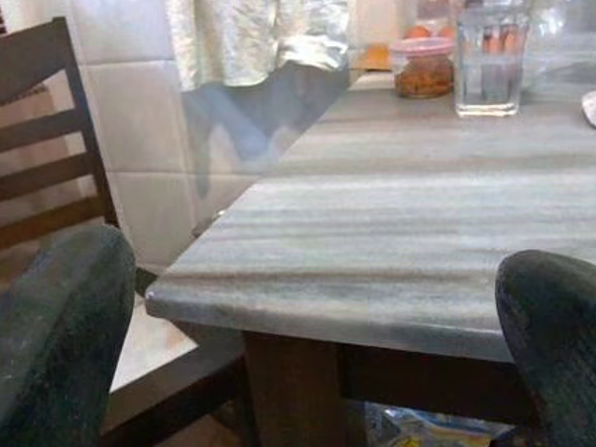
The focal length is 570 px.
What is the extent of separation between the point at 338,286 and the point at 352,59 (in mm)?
668

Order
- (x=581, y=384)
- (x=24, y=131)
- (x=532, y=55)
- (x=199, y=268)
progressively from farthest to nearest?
1. (x=24, y=131)
2. (x=532, y=55)
3. (x=199, y=268)
4. (x=581, y=384)

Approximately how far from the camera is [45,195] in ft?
3.189

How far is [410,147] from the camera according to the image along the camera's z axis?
529 mm

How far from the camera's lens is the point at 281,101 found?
1026 mm

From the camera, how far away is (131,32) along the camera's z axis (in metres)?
1.057

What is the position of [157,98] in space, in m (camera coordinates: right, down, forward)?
(-0.272, -0.243, 1.101)

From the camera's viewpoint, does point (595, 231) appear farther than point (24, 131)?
No

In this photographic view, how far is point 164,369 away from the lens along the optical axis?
749 millimetres

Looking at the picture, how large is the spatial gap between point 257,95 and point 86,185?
341mm

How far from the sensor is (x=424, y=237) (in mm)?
370

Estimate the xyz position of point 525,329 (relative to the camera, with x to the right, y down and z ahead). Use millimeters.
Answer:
(37, 17, 94)

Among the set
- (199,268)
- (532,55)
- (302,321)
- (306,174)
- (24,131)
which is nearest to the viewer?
(302,321)

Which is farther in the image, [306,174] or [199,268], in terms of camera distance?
[306,174]

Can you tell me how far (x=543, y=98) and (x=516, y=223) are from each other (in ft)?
1.005

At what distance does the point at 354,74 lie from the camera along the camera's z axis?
36.04 inches

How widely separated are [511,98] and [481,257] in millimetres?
300

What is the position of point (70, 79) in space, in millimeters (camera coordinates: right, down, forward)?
(-374, -238, 929)

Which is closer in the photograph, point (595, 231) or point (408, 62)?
point (595, 231)

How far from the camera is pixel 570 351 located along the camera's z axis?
8.1 centimetres

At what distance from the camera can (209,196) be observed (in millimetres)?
1161

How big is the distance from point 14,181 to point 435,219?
2.459ft

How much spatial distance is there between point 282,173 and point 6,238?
0.606 metres
